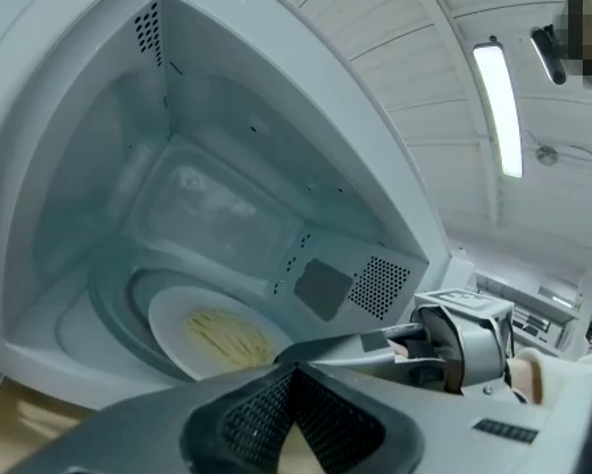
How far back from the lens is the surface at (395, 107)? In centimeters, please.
That's 198.1 centimeters.

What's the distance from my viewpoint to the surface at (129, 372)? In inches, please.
It's about 3.1 inches away.

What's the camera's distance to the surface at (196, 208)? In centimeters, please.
About 30.7 centimeters.

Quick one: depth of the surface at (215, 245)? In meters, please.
It's about 0.336 meters away.

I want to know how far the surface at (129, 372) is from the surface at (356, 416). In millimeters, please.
Best guess: 123 millimeters.

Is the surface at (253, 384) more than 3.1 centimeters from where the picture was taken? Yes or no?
Yes.

